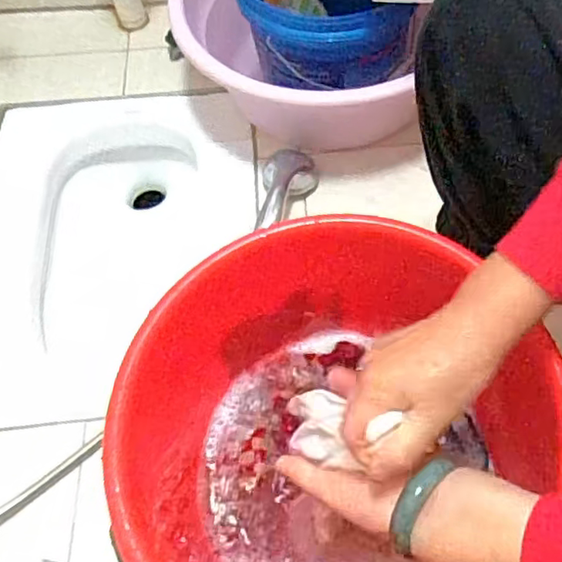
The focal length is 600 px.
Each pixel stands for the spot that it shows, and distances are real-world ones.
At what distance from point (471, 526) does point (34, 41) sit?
108.9 centimetres

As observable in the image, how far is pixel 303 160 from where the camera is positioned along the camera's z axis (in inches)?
34.11

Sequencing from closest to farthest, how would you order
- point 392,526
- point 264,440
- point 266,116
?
1. point 392,526
2. point 264,440
3. point 266,116

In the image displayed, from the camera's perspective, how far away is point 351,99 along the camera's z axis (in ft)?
2.428

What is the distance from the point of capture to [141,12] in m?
1.082

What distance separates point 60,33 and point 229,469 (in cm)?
88.3

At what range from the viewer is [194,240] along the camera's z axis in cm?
108.2

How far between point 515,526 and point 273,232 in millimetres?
284

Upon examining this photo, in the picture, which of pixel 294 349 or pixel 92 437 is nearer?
pixel 294 349

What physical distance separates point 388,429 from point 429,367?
4.6 cm

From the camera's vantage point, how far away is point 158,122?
100.4cm

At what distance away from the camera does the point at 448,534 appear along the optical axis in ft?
1.184

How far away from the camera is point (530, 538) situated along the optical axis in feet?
1.086

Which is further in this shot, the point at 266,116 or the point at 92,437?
the point at 266,116

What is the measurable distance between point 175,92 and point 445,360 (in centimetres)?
79.8

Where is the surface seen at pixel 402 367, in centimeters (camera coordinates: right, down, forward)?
(7.8, 5.1, 36.5)

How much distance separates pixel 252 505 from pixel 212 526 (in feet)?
0.126

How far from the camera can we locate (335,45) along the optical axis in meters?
0.750

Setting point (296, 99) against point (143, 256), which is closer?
point (296, 99)

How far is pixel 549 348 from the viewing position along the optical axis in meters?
0.421

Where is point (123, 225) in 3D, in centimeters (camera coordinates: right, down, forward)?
(-25.9, -10.1, 105.2)

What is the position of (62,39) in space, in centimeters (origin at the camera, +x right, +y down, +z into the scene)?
(-38.6, -44.2, 109.3)

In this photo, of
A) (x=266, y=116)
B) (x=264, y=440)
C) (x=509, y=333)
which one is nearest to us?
(x=509, y=333)
